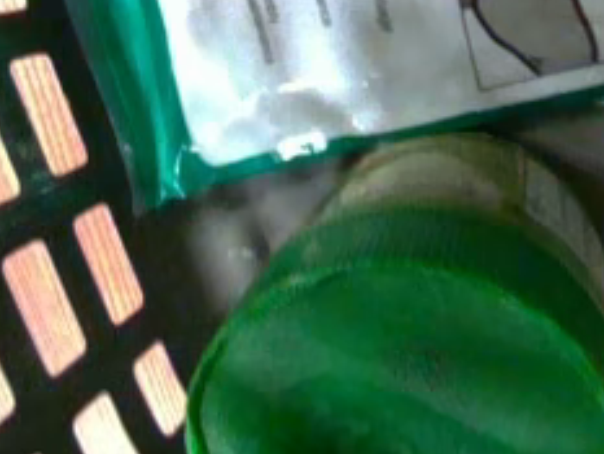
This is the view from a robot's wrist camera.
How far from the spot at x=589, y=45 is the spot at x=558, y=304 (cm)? Around 6.7 centimetres, point to point.
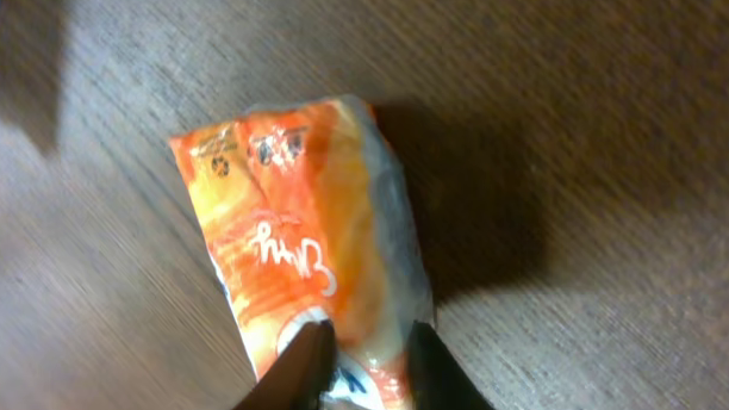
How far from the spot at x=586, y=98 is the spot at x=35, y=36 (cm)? Around 18.4 centimetres, point to point.
